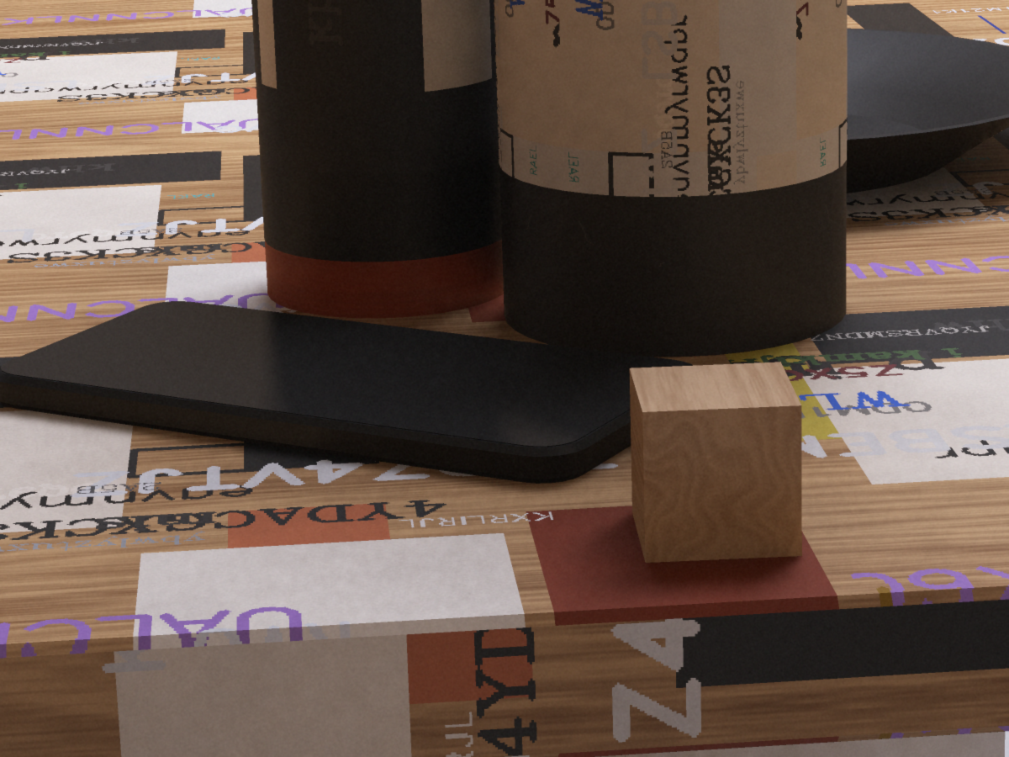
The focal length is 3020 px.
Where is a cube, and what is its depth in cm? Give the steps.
Position in the image: (715, 462)
Edge pixels: (631, 465), (800, 458)
Size in the image = sqrt((800 - 631)**2 + (465 - 458)**2) = 169 px
True size ~ 3.5 cm
Distance = focal length * true size / size in the image = 3020 * 3.5 / 169 = 62.5 cm
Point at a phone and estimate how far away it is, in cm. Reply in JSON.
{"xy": [340, 389], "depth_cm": 69.0}
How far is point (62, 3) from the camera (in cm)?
129.6
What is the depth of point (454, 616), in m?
0.570
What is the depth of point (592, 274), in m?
0.737
